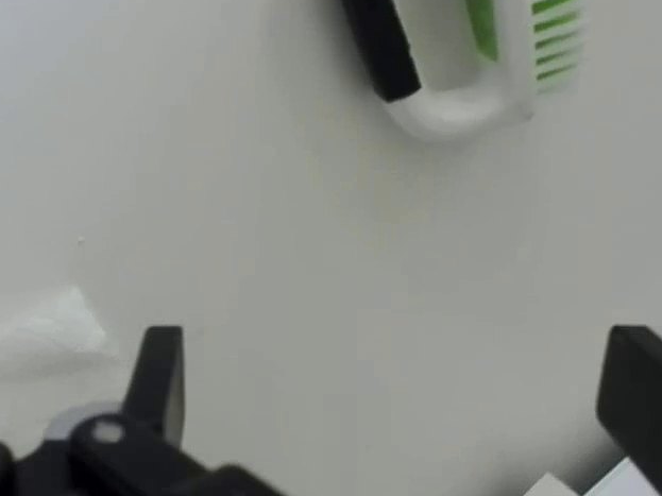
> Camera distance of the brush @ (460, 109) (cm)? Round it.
27
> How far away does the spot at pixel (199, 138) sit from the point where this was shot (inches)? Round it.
9
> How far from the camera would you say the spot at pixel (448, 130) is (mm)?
265
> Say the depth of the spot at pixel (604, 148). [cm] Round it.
32
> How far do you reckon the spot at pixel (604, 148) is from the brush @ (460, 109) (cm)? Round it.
8
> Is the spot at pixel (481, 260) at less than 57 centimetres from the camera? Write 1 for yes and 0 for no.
1
